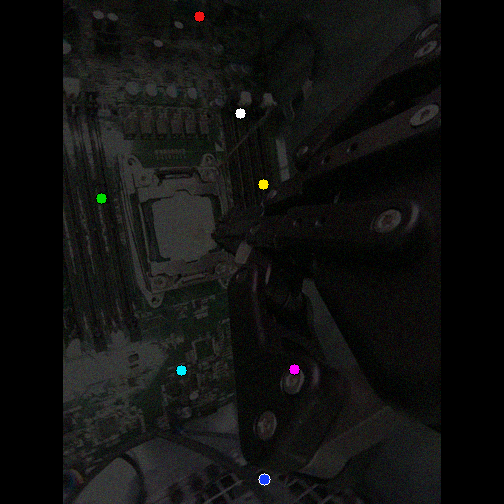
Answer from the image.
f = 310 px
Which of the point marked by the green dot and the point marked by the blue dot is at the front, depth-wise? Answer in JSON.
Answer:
{"estimate": "point marked by the green dot"}
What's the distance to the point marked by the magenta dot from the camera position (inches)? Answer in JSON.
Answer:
{"estimate_in": 2.8}
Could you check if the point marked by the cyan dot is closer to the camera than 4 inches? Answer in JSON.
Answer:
{"estimate": false}
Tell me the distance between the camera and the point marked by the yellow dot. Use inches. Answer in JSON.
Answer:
{"estimate_in": 10.0}
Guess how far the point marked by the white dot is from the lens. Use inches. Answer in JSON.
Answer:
{"estimate_in": 9.2}
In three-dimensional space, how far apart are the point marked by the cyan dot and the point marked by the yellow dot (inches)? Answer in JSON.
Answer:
{"estimate_in": 6.1}
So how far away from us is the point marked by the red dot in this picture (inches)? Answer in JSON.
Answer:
{"estimate_in": 8.8}
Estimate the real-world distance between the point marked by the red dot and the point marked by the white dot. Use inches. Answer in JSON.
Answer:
{"estimate_in": 2.9}
